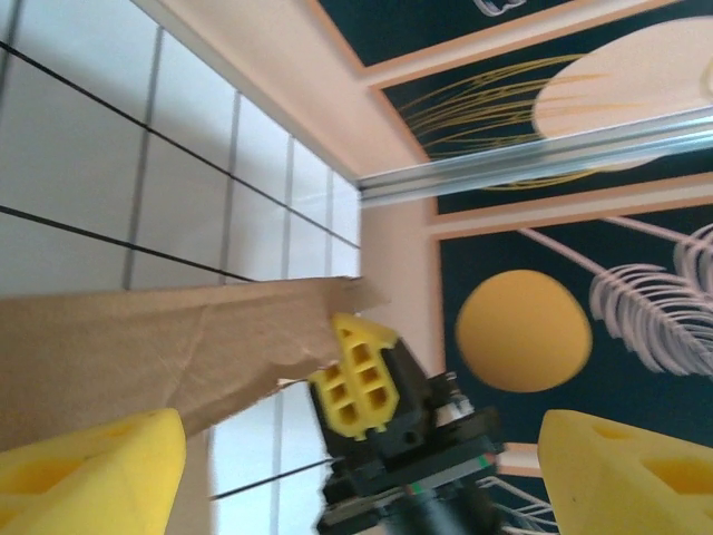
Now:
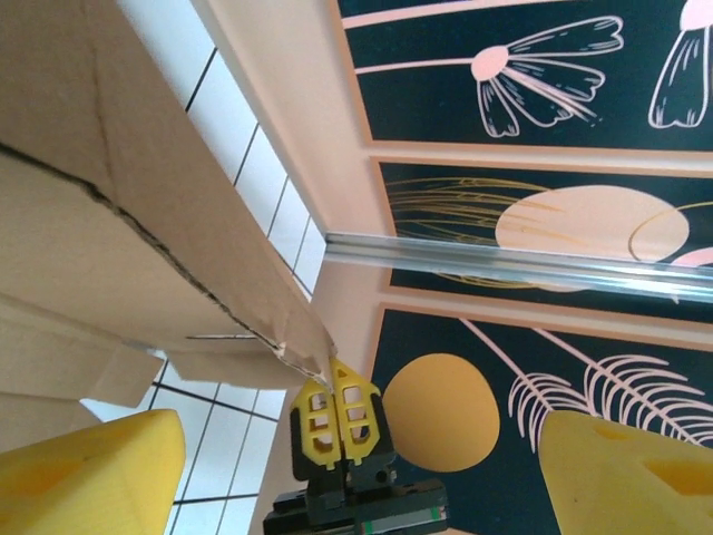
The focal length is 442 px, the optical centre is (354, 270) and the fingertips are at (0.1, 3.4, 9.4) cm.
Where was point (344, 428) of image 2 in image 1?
[360, 394]
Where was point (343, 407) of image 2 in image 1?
[354, 371]
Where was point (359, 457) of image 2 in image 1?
[381, 423]
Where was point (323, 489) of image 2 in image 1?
[357, 462]
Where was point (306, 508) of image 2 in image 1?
[350, 480]
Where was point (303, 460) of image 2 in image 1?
[332, 436]
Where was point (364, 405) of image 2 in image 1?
[375, 364]
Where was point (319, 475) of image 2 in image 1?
[350, 448]
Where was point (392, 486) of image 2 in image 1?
[426, 443]
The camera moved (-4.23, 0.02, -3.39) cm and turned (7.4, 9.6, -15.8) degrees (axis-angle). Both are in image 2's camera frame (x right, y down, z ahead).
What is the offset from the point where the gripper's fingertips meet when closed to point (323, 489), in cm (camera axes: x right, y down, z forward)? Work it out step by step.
In image 1: (357, 462)
Lens distortion: small
With the camera's turn undone = (357, 462) rotated by (-7.4, -9.6, 15.8) degrees = (215, 522)
Shift in x = 215 - 323 = -108 px
Pixels from centre = 215 - 354 = -139 px
Depth = (focal length * move right - pixels from centre * move ahead) / shift = (442 * (-4.23) - (-139) * (-3.39)) / (-108) = (-1869.66 - 471.21) / (-108) = -2340.87 / (-108) = 21.7 cm
Right of the camera = (x - centre x) * depth / focal length = (323 - 354) * 21.7 / 442 = -1.5 cm
Down from the camera = (y - centre y) * depth / focal length = (489 - 270) * 21.7 / 442 = 10.8 cm
From the fingertips = (right, down, depth) - fingertips = (-1.5, 10.8, 21.7) - (0.1, 3.4, 9.4) = (-1.6, 7.4, 12.3) cm
Between the fingers? no
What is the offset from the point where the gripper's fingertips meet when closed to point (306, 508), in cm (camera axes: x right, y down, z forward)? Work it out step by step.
In image 1: (350, 480)
Lens distortion: small
With the camera's turn undone = (350, 480) rotated by (-7.4, -9.6, 15.8) degrees = (201, 541)
Shift in x = 201 - 306 = -105 px
Pixels from centre = 201 - 354 = -153 px
Depth = (focal length * move right - pixels from centre * move ahead) / shift = (442 * (-4.23) - (-153) * (-3.39)) / (-105) = (-1869.66 - 518.67) / (-105) = -2388.33 / (-105) = 22.7 cm
Right of the camera = (x - centre x) * depth / focal length = (306 - 354) * 22.7 / 442 = -2.5 cm
Down from the camera = (y - centre y) * depth / focal length = (508 - 270) * 22.7 / 442 = 12.2 cm
From the fingertips = (right, down, depth) - fingertips = (-2.5, 12.2, 22.7) - (0.1, 3.4, 9.4) = (-2.6, 8.8, 13.3) cm
Between the fingers? no
